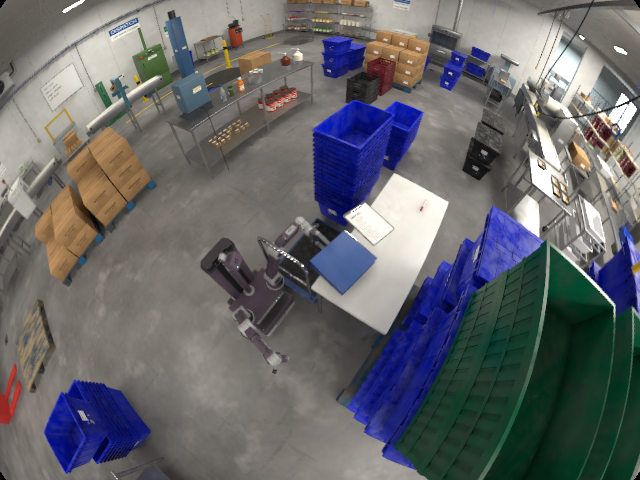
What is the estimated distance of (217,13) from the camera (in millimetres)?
5252

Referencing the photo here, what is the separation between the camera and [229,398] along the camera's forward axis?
65.35 inches

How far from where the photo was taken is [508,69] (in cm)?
467.4

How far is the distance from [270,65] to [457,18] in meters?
6.776

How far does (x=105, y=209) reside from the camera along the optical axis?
7.558ft

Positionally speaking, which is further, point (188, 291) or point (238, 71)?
point (238, 71)

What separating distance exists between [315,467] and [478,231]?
10.131ft

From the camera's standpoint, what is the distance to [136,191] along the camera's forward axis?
2666 mm

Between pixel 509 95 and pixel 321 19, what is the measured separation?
7.690 meters

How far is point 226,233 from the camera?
98.63 inches

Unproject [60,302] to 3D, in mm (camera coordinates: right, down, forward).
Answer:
(-3872, 932, 1924)

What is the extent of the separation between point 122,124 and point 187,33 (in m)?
4.117

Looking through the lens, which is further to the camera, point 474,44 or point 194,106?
point 474,44

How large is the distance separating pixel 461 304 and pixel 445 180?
108.56 inches

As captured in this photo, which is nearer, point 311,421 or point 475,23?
point 311,421

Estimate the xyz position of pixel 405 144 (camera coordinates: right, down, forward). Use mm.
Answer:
(1037, -1158, 2605)

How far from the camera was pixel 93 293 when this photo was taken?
2.058m

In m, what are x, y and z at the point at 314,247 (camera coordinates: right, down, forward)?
(-0.051, 0.070, 2.227)

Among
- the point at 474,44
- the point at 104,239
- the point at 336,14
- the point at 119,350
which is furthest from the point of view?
the point at 336,14

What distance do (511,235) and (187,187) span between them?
3.466 m

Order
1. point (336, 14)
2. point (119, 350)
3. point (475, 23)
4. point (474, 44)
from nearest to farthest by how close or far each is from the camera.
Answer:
point (119, 350) < point (475, 23) < point (474, 44) < point (336, 14)

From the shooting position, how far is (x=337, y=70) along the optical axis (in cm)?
442.9

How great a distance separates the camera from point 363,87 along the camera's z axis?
348.7 centimetres
